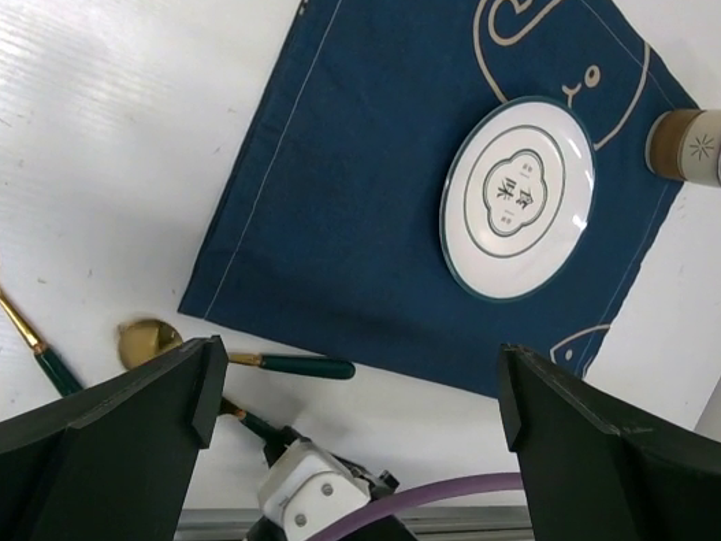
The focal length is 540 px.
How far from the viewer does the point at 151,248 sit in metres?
0.349

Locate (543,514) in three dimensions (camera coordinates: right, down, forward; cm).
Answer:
(4.0, 5.3, 11.2)

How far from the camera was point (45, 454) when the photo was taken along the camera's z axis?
7.7cm

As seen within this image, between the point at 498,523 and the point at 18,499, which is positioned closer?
the point at 18,499

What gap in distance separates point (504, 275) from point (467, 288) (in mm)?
48

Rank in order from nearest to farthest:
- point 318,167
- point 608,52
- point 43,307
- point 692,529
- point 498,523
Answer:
point 692,529 → point 43,307 → point 318,167 → point 608,52 → point 498,523

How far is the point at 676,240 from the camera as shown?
0.619 meters

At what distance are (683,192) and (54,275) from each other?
2.041ft

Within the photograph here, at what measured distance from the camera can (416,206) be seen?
1.416 feet

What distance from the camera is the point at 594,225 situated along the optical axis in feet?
1.773

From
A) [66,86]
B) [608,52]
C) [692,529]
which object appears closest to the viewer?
[692,529]

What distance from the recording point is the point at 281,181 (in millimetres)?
374

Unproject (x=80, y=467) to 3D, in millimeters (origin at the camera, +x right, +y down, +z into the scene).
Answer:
(-45, 31, 85)

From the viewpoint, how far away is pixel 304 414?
44.3cm

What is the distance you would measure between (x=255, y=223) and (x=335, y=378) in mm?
145

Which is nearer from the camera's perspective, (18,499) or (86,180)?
(18,499)

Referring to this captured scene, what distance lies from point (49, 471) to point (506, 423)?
4.22 inches

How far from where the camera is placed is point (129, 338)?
0.356 meters

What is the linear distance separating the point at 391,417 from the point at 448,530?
0.636ft

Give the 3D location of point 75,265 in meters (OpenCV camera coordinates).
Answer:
(-0.173, -0.003, 0.331)

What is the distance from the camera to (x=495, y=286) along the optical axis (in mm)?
486

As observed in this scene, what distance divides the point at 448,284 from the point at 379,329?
0.074 metres

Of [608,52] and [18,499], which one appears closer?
[18,499]
